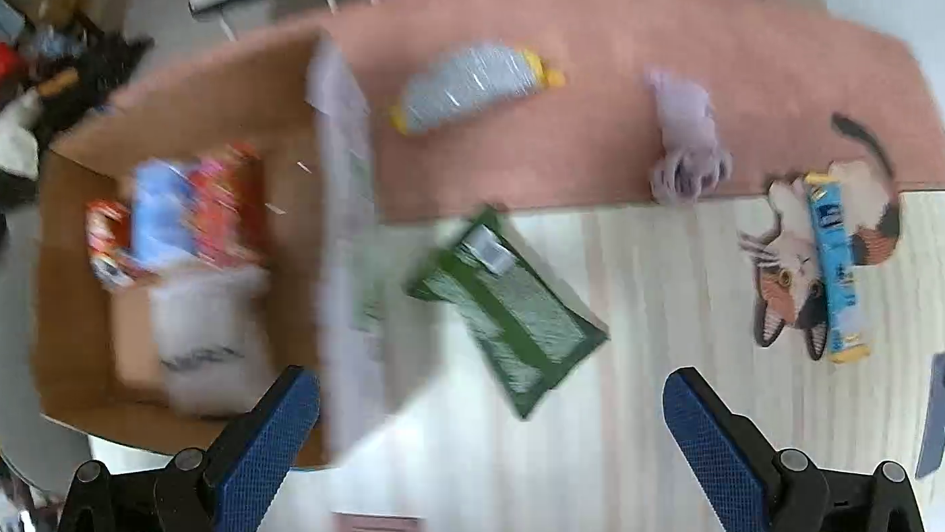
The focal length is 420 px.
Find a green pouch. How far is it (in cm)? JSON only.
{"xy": [507, 313], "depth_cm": 27.0}
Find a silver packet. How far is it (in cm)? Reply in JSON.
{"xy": [466, 90], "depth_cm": 30.3}
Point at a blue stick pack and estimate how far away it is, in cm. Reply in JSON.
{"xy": [834, 266], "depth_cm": 27.7}
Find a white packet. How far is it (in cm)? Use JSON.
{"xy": [203, 333], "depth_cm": 23.4}
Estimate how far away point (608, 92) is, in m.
0.323
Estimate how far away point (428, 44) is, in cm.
33.4
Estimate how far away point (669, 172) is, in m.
0.284
